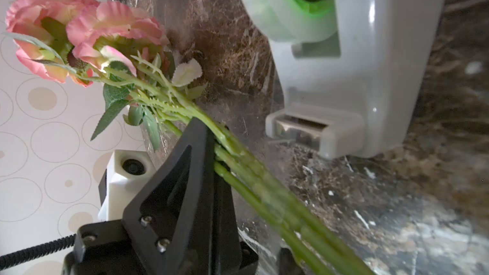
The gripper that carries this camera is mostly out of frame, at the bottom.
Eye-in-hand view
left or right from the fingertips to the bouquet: left
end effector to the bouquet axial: 11.2 cm
